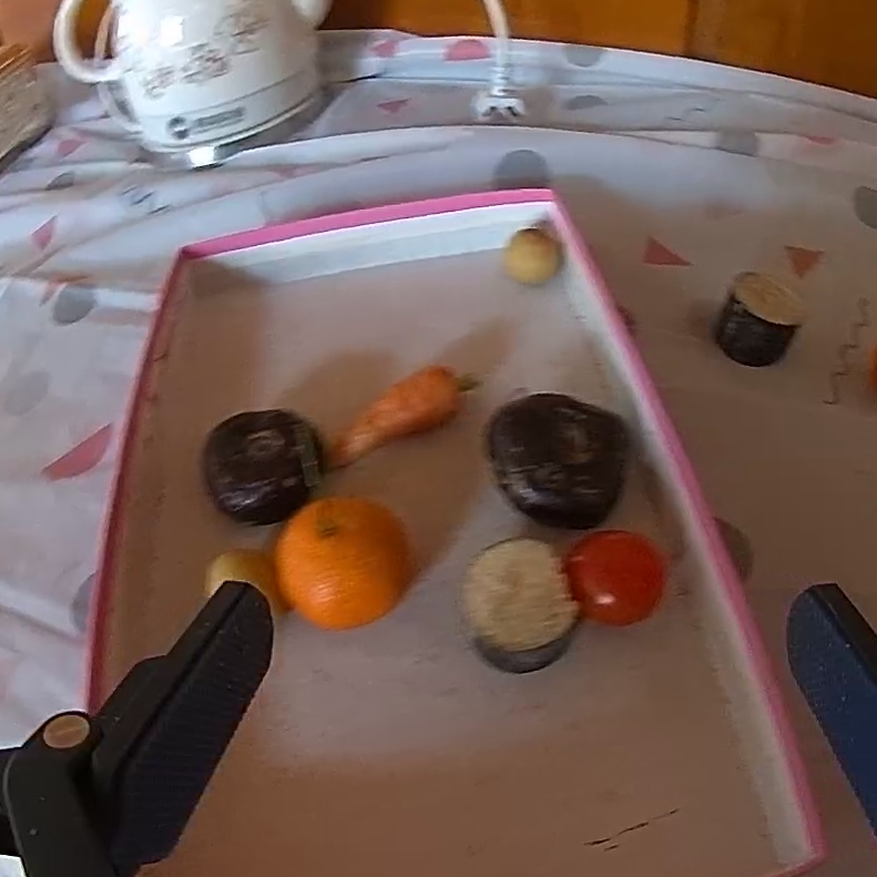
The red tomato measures 1.2 inches across.
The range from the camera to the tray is 7.2 inches.
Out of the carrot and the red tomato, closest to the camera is the red tomato.
